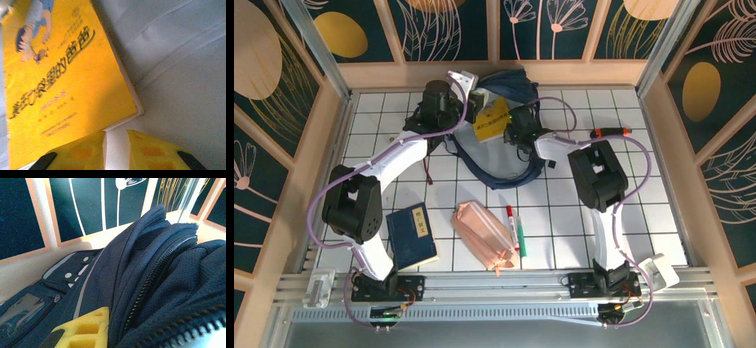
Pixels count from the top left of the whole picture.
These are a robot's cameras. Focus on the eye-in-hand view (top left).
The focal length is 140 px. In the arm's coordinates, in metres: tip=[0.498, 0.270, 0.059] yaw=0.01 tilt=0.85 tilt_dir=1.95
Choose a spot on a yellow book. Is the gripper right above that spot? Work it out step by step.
Yellow book: pixel (67, 81)
Going straight down, the gripper lands at: (122, 137)
Error right in the picture ~ -0.040 m
Error up in the picture ~ 0.044 m
Picture right, in the arm's axes = (cos(yaw), sin(yaw)) = (cos(0.01), sin(0.01)) = (1.000, 0.010)
Picture up, in the arm's axes = (-sin(yaw), cos(yaw)) = (-0.010, 1.000)
Move = error right * picture right + error up * picture up = -0.040 * (1.000, 0.010) + 0.044 * (-0.010, 1.000) = (-0.040, 0.044) m
Target = tip + move = (0.498, 0.270) + (-0.040, 0.044) = (0.458, 0.314) m
Length of the move = sqrt((-0.040)**2 + 0.044**2) = 0.059 m
Lined up (within 0.02 m)? 0.059 >= 0.02, so no
